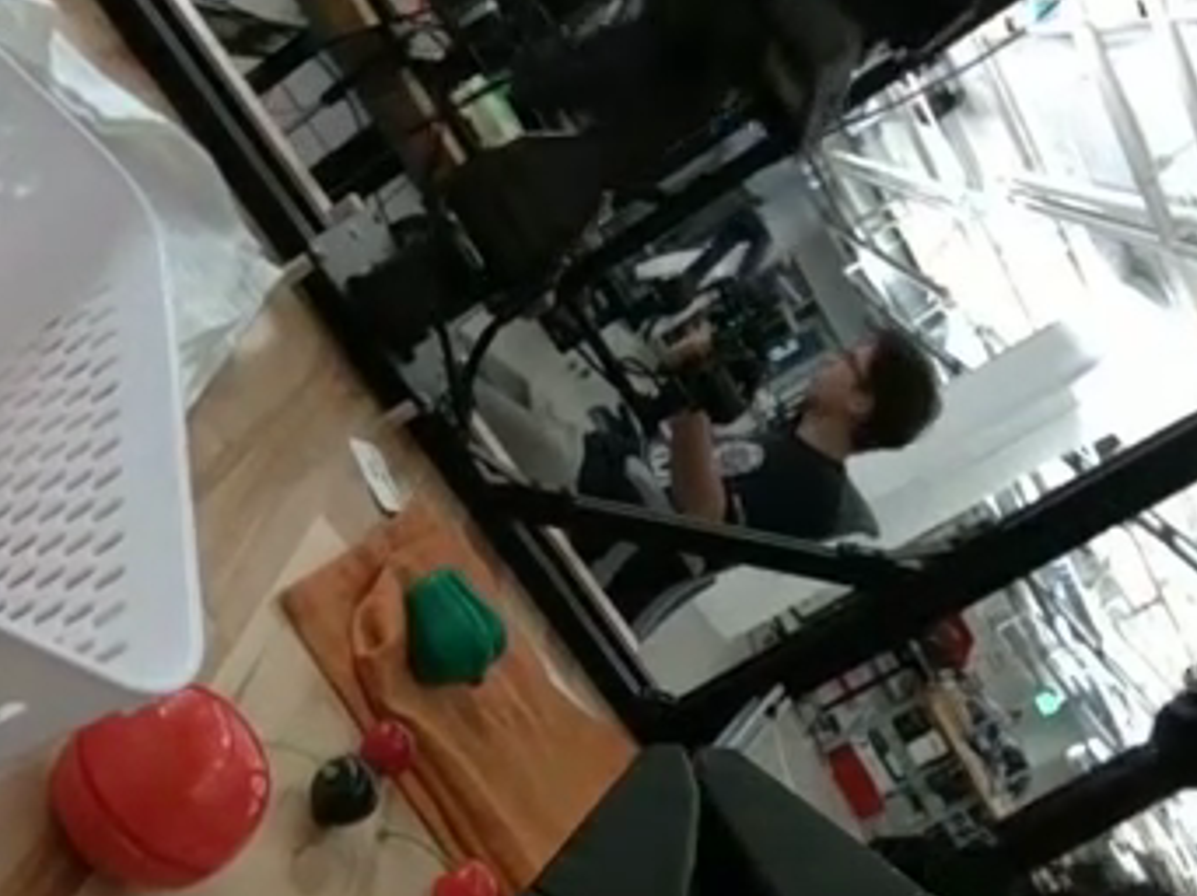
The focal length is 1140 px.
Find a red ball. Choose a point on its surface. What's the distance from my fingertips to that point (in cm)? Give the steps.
Where the fingertips would meet: at (711, 807), depth ≈ 11.0 cm
Red ball: at (159, 785), depth ≈ 29.0 cm
Forward = object depth - fingertip depth = 29.0 - 11.0 = 18.0 cm
Right of the fingertips ≈ -12.5 cm
Down from the fingertips ≈ 2.6 cm
Straight-line distance = sqrt(forward^2 + right^2 + down^2) = sqrt(18.0^2 + (-12.5)^2 + 2.6^2) = 22.1 cm
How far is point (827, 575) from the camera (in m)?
0.826
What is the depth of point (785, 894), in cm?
7.4
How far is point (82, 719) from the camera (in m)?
0.215
